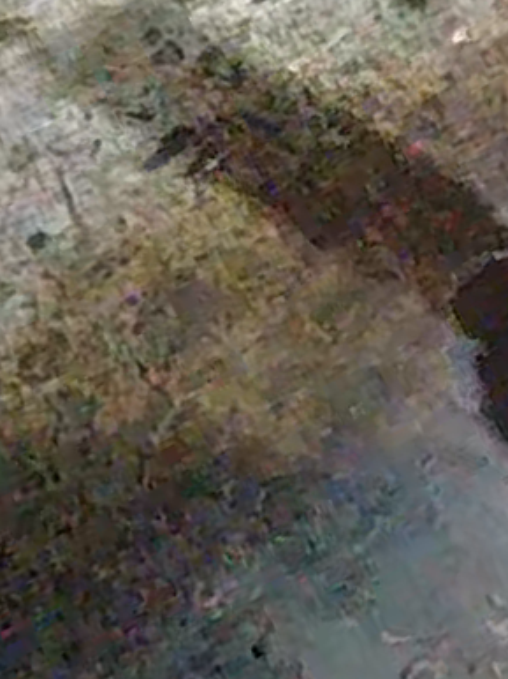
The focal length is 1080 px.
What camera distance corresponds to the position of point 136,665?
40.7cm

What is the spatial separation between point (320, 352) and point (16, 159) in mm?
174

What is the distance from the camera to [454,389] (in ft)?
1.486

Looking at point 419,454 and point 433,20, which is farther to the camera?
point 433,20

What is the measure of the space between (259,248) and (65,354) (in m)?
0.096

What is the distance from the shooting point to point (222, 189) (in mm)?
498

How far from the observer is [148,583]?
42.0 centimetres

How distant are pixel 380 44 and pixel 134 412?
22.7 centimetres

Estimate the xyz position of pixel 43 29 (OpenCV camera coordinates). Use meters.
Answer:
(-0.108, -0.158, 0.542)

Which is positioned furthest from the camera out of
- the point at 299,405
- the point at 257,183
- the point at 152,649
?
the point at 257,183

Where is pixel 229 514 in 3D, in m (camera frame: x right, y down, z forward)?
(-0.009, 0.067, 0.433)

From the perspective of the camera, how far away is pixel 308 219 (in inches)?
19.28

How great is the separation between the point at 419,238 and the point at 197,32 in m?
0.161

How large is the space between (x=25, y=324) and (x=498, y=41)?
0.273m

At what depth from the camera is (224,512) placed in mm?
433

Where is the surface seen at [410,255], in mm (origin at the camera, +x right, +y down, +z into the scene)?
(70, -37, 482)

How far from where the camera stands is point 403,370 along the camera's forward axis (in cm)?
45.7

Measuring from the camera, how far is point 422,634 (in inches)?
16.22

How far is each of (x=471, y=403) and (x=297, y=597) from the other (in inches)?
4.15

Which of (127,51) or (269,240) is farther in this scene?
(127,51)

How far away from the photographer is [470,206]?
0.492m

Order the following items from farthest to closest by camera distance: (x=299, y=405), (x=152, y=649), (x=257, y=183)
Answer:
1. (x=257, y=183)
2. (x=299, y=405)
3. (x=152, y=649)

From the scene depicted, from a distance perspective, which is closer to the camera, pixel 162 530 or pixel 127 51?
pixel 162 530
